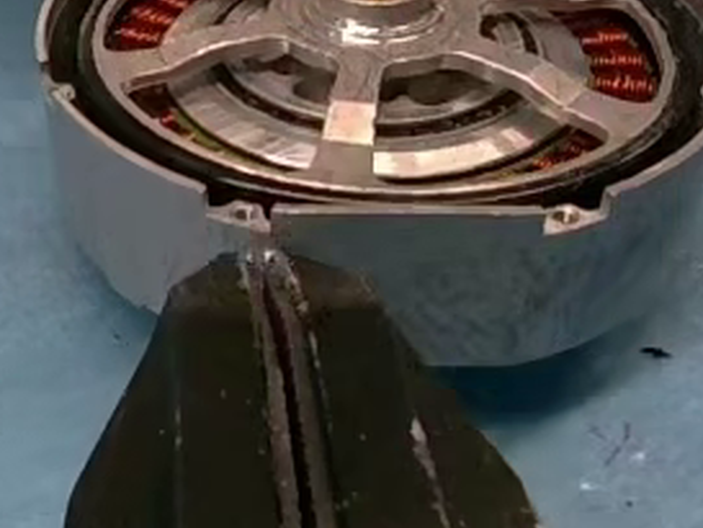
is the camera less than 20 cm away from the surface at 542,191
Yes.
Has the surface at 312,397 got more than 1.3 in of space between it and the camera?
Yes.
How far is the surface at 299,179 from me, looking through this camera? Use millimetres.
122 mm.
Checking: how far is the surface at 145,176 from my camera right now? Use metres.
0.12 m.
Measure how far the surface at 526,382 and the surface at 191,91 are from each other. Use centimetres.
6 cm.
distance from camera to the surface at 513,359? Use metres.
0.13 m.
